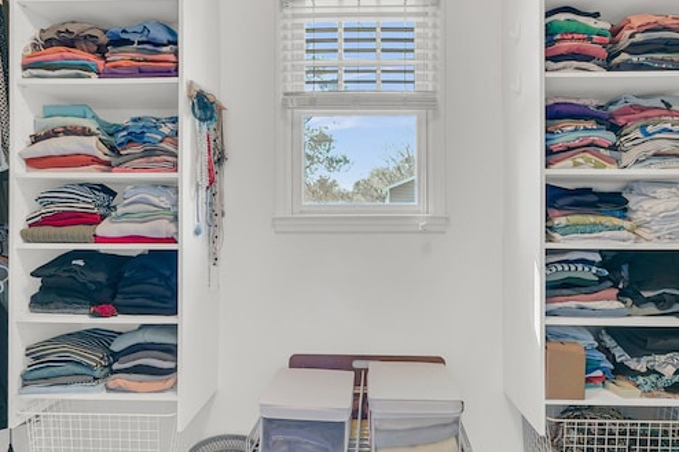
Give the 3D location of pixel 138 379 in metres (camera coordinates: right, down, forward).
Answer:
(-0.75, 0.57, 2.06)

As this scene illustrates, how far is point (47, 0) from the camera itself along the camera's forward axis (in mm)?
2074

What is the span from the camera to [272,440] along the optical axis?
6.23 feet

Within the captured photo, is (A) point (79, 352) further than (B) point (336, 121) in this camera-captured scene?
No

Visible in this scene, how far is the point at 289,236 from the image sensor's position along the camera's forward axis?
7.93 ft

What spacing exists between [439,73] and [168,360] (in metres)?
1.61

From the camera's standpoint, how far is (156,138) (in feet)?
6.95

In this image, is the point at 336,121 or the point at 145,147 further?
the point at 336,121

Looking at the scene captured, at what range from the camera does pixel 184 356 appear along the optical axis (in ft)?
6.58

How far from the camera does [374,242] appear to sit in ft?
7.90

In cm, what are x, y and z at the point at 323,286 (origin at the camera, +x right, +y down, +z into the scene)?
(-7, 26, 241)

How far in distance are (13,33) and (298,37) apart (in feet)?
3.66

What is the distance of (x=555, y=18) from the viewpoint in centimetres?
208

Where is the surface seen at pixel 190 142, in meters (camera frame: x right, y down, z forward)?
(-0.55, -0.31, 2.06)

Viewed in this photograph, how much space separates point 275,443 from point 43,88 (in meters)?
1.60

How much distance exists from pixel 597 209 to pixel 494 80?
70 centimetres

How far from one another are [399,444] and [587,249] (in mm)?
984

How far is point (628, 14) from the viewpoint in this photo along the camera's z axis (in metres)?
2.28

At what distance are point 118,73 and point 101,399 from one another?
122 centimetres

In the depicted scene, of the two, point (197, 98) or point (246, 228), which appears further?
point (246, 228)

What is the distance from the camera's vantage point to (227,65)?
2447 mm
